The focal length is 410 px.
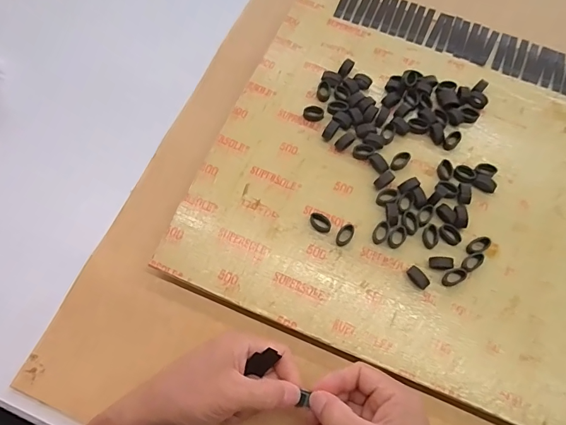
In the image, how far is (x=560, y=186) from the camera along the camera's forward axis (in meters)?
0.416

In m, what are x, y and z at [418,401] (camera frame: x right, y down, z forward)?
(0.098, 0.137, 0.292)

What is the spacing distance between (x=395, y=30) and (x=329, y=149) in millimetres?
185

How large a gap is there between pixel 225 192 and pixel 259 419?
210 millimetres

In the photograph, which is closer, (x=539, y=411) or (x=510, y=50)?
(x=539, y=411)

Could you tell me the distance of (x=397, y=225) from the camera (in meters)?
0.390

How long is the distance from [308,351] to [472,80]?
34.4 centimetres

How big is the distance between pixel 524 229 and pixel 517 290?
6.3cm

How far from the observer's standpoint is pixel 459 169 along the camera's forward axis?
0.414 m

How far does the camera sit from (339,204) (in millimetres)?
408

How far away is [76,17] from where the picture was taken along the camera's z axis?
1.944 ft

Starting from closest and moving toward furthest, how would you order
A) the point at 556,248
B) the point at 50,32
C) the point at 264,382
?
the point at 264,382 < the point at 556,248 < the point at 50,32

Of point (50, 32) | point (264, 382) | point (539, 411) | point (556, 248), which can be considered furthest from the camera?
point (50, 32)

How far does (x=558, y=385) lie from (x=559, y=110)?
11.46 inches

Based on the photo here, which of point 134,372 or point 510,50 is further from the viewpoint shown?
point 510,50

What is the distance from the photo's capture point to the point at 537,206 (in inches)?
16.00

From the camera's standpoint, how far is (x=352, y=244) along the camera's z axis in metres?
0.392

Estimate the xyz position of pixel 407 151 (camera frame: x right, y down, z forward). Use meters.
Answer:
(0.128, -0.063, 0.422)

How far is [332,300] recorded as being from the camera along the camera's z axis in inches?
14.63

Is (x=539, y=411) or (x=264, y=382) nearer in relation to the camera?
(x=264, y=382)

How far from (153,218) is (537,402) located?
387 millimetres

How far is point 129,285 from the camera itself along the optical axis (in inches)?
15.69

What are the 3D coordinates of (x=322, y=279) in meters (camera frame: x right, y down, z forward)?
(0.036, 0.062, 0.379)
